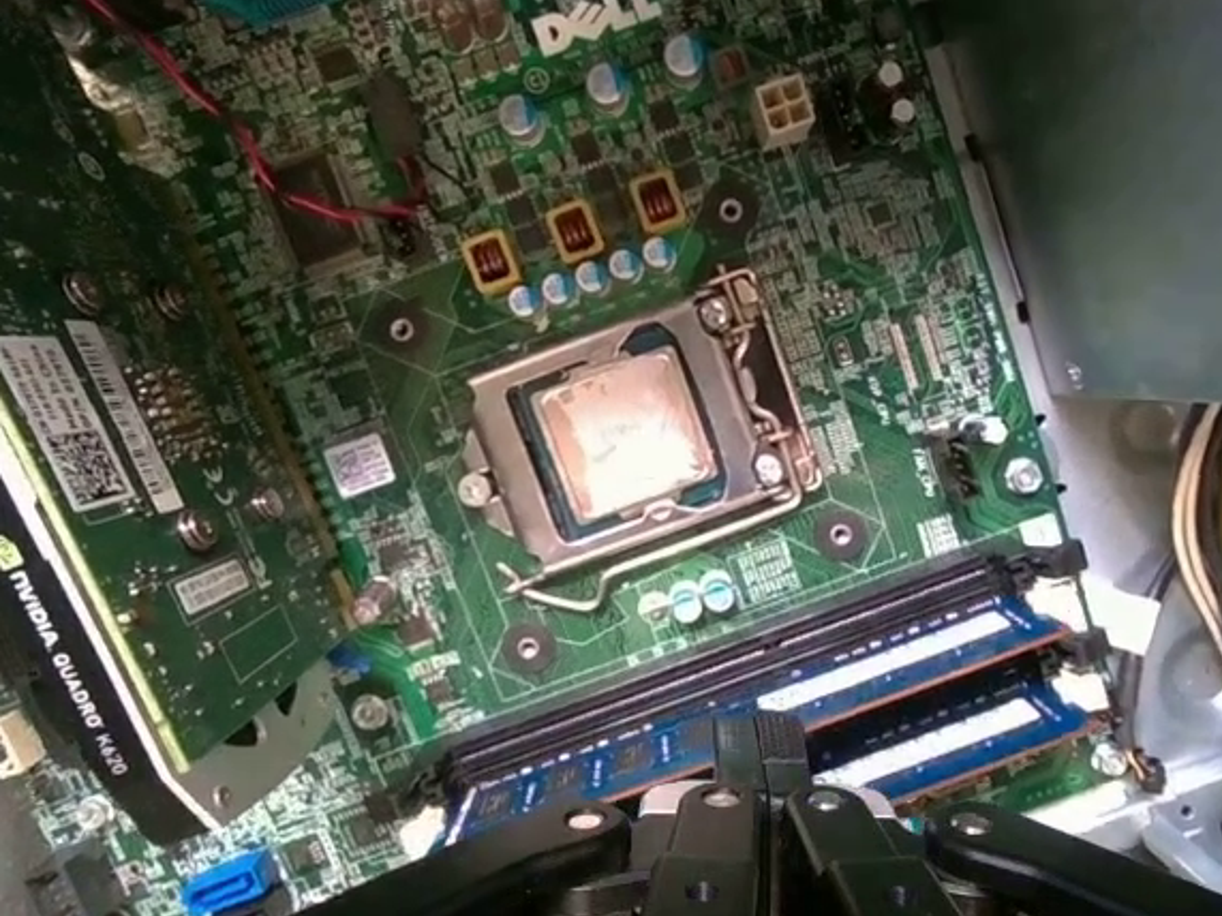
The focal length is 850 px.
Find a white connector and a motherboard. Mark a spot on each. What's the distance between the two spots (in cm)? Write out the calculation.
White connector: pixel (782, 105), depth ≈ 16.6 cm
Motherboard: pixel (501, 345), depth ≈ 18.2 cm
Offset across the image ≈ 7.4 cm
Depth offset = 18.2 - 16.6 = 1.6 cm
Total distance = √(offset across the image² + depth offset²) = √(7.4² + 1.6²) = 7.6 cm
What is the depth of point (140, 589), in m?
0.12
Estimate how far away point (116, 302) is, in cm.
14.0
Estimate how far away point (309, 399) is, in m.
0.18
